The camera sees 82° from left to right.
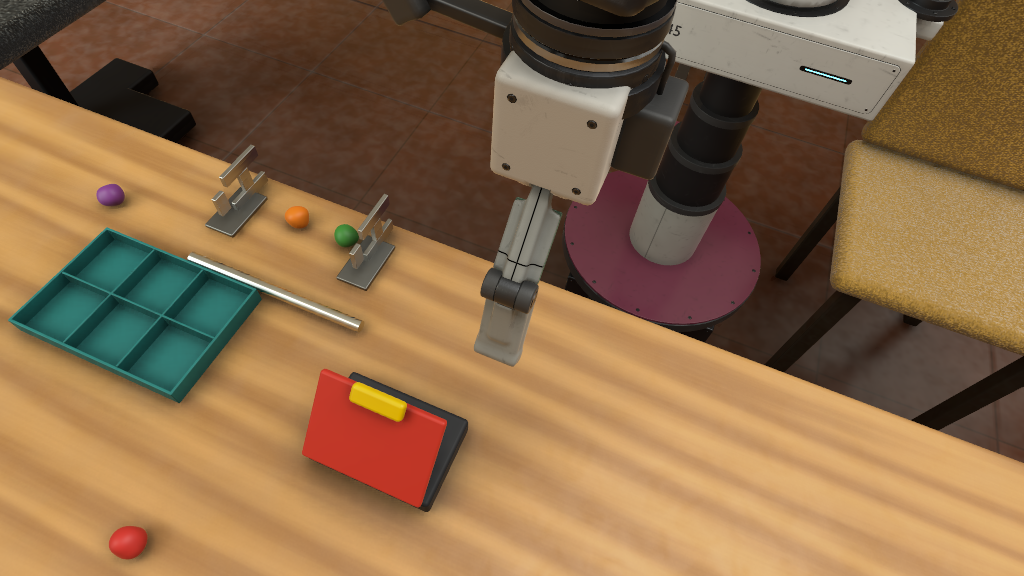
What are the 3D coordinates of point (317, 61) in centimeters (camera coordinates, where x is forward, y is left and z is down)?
(207.6, 69.0, -80.4)

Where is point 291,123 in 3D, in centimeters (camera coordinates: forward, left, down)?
(189.5, 71.4, -53.3)

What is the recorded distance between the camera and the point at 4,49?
1254 mm

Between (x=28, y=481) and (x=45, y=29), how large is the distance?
124.6 centimetres

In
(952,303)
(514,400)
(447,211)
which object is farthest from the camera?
(447,211)

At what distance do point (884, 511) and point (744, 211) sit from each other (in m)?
1.38

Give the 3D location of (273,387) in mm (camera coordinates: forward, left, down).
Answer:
(601, 245, 102)

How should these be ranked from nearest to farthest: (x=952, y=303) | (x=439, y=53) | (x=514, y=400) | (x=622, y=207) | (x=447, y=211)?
1. (x=514, y=400)
2. (x=952, y=303)
3. (x=622, y=207)
4. (x=447, y=211)
5. (x=439, y=53)

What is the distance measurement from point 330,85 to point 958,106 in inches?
69.47

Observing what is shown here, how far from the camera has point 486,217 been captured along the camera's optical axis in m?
1.74

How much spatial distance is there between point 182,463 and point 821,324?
1186 millimetres

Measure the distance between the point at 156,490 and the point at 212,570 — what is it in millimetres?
95

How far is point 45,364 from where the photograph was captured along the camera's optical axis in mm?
597

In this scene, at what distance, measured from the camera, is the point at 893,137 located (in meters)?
1.26

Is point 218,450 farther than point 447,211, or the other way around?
point 447,211

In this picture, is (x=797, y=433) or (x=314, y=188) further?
(x=314, y=188)

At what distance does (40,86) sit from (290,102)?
0.65 metres

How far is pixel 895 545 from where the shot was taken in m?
0.56

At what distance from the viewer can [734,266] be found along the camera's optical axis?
1.37m

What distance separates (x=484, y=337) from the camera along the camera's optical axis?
0.32 metres

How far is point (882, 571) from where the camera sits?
54.4 centimetres

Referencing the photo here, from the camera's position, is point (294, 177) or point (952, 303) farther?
point (294, 177)

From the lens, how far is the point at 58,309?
0.63m
